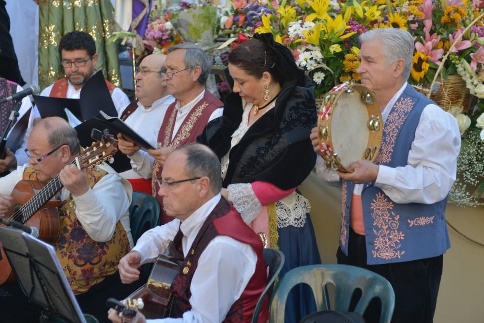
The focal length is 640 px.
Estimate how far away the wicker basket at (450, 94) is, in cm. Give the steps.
Edges: (429, 97), (475, 97)
True size ≈ 26.4 cm
Apparent size = 475 - 429 = 46 px
Depth = focal length × true size / apparent size = 640 × 26.4 / 46 = 367.3 cm
